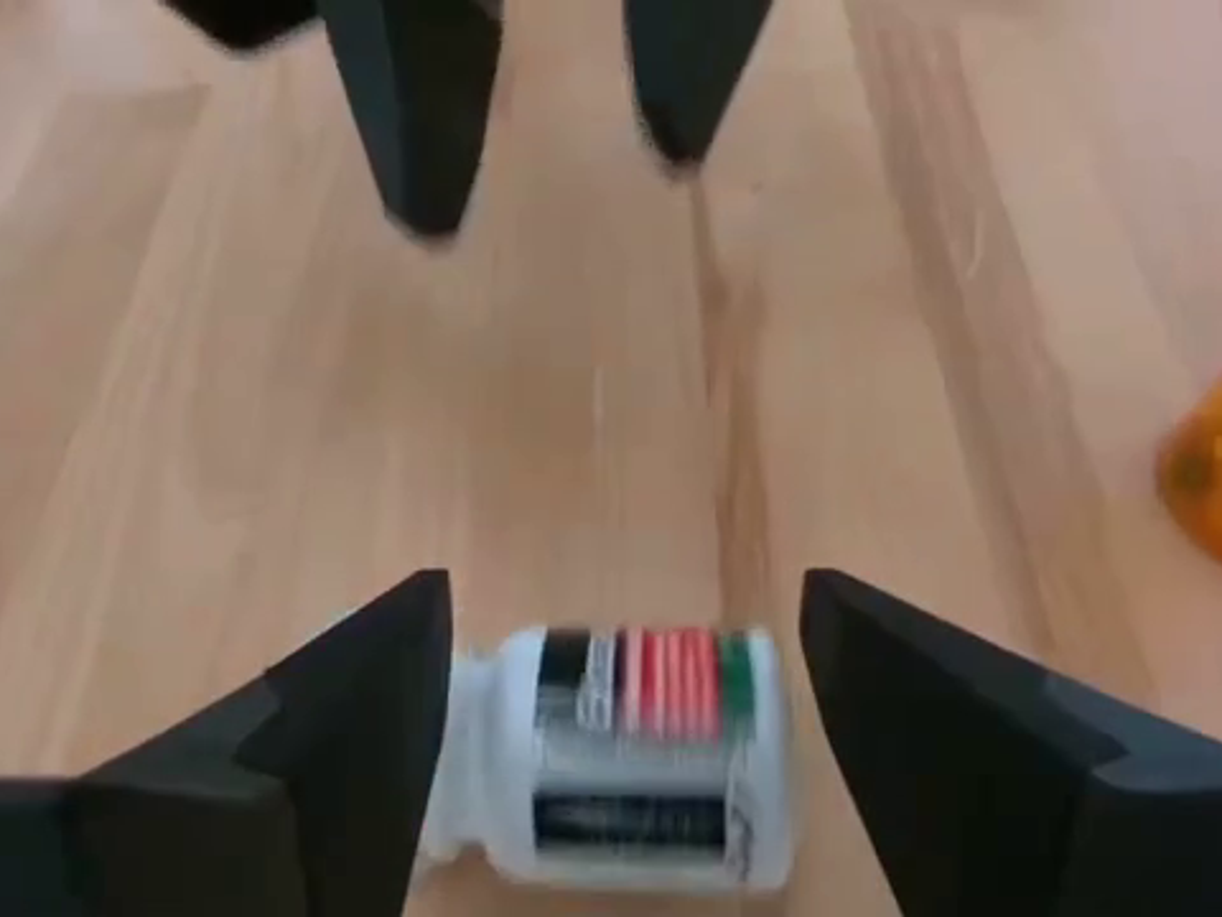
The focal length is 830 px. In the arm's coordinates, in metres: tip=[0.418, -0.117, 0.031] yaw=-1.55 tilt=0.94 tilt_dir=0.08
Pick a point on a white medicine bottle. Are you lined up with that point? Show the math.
White medicine bottle: at (632, 747)
Going straight down, the gripper lands at: (633, 630)
Offset right in the picture: about -0.001 m
Offset up in the picture: about -0.016 m
Picture right, in the arm's axes = (cos(yaw), sin(yaw)) = (cos(-1.55), sin(-1.55)) = (0.021, -1.000)
Picture up, in the arm's axes = (-sin(yaw), cos(yaw)) = (1.000, 0.021)
Move = offset right * picture right + offset up * picture up = -0.001 * (0.021, -1.000) + (-0.016) * (1.000, 0.021) = (-0.016, 0.001) m
Goal = tip + move = (0.418, -0.117) + (-0.016, 0.001) = (0.402, -0.116) m
Length of the move = sqrt((-0.016)^2 + 0.001^2) = 0.016 m
Lined up (within 0.02 m)? 0.016 < 0.02, so yes
